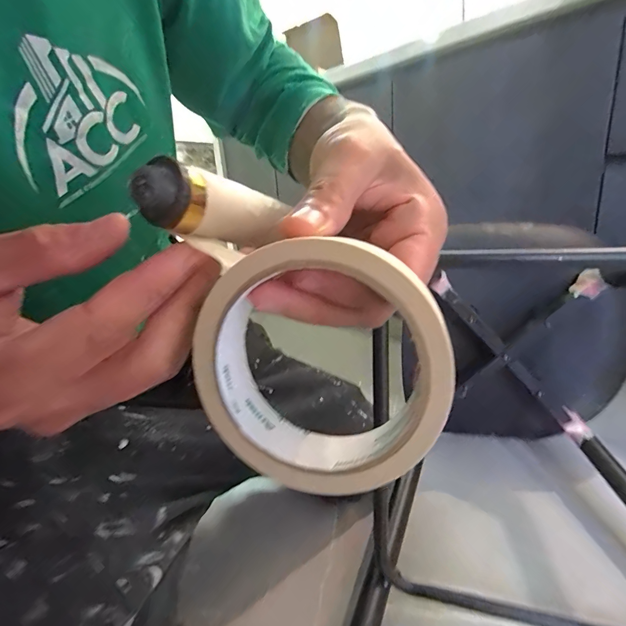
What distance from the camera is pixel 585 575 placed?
0.474 metres

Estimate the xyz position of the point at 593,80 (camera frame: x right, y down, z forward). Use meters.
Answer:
(0.593, -0.491, 0.772)

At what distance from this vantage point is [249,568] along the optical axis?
0.519m

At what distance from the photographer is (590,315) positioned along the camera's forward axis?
0.666 m

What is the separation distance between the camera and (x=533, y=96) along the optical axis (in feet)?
2.961

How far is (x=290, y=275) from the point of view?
136mm

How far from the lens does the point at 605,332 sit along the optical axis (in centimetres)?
65.6

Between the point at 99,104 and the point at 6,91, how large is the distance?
0.043 meters

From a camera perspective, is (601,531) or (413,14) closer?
(601,531)

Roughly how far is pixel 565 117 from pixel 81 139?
102.7 centimetres

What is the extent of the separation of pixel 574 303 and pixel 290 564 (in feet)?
2.172

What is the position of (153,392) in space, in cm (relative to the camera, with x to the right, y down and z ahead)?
(-15.9, 7.9, 36.4)

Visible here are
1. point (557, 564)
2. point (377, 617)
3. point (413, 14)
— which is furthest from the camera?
point (413, 14)

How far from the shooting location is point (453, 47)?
1.035m

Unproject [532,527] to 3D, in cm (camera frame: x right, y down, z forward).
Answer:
(33.4, 32.7, 55.7)

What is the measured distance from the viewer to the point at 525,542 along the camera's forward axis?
1.734 feet

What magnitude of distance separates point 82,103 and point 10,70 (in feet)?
0.103

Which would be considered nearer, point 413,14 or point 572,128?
point 572,128

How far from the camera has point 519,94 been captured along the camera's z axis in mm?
931

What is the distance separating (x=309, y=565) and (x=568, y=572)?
34.7 cm

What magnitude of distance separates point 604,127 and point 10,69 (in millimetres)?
1034

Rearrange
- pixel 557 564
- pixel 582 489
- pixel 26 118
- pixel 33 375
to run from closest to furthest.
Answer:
pixel 33 375 → pixel 26 118 → pixel 557 564 → pixel 582 489

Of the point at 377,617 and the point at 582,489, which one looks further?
the point at 582,489
